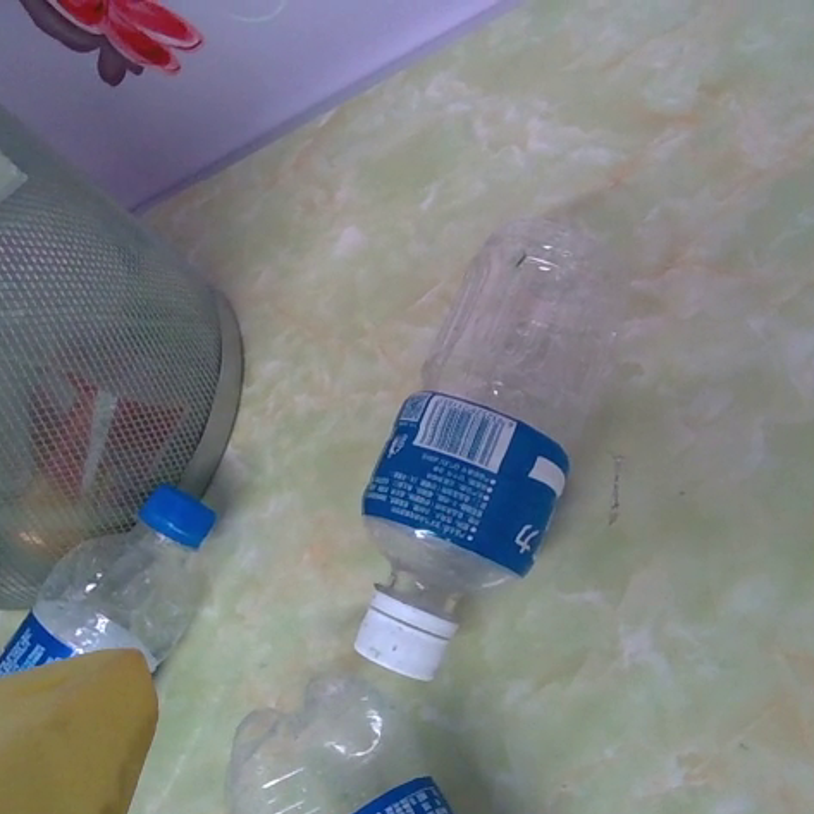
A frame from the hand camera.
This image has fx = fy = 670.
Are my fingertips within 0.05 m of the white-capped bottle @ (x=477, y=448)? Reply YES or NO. NO
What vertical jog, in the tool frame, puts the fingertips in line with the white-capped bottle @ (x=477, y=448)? down 0.027 m
